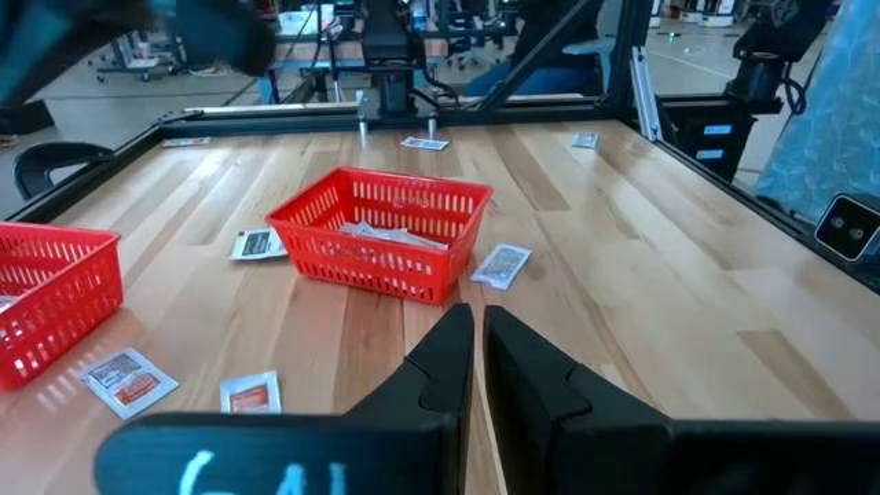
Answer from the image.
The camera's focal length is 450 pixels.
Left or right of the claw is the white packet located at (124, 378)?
I'd say left.

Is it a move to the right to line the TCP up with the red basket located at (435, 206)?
No.

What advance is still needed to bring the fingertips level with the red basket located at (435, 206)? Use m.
Still 0.298 meters.

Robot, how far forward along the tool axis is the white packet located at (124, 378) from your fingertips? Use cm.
That'd be 13.8 centimeters.

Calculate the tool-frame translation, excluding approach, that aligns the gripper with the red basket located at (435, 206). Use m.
You'd move 0.019 meters left and 0.045 meters down.

